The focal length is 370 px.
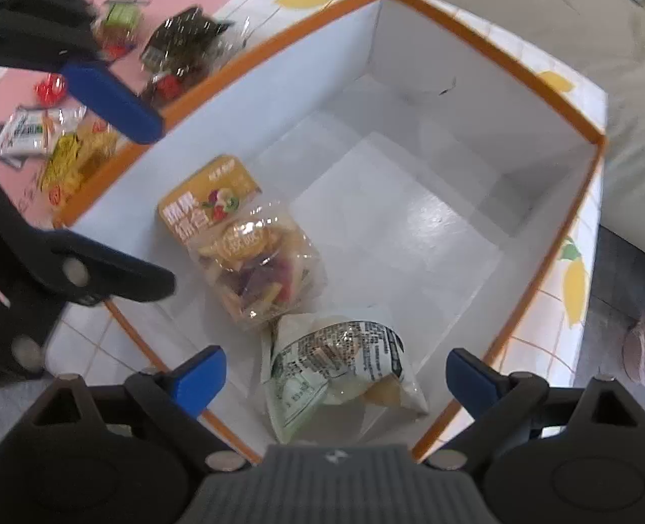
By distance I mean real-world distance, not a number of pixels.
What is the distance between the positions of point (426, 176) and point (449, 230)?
0.052 meters

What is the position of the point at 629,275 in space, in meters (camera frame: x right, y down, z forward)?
(0.751, 0.032, 0.697)

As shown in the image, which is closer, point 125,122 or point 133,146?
point 125,122

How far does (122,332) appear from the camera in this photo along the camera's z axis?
10.19 inches

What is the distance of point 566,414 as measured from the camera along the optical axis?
6.8 cm

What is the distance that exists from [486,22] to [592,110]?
0.186 meters

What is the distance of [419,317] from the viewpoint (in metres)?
0.272

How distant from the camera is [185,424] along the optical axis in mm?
66

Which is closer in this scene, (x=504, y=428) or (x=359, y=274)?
(x=504, y=428)

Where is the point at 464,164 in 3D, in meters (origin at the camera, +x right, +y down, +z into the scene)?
(0.128, -0.088, 0.315)

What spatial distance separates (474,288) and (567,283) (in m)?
0.105

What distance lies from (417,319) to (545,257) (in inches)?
4.45

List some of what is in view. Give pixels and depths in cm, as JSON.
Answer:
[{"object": "yellow packet", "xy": [74, 160], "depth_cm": 25.1}, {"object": "white packet", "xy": [28, 130], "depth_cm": 30.1}]

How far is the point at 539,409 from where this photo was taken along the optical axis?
2.74 inches

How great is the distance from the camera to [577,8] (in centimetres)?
42.6

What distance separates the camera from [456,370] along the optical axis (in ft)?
0.377

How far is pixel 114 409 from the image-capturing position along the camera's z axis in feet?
0.235
